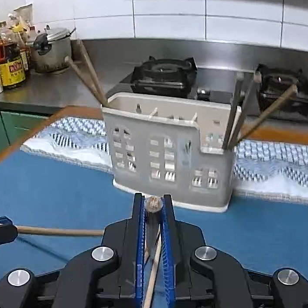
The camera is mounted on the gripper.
Along the camera's viewing axis, the sauce bottle seen at (11, 64) is 96.2 cm out.
From where the picture was taken, the surface at (88, 143) is about 56.4 cm away.
The camera's distance to the surface at (55, 153) comes out to 53.7 cm.
Ranking the surface at (280, 175) and the surface at (225, 191) by depth, the farther comes out as the surface at (280, 175).
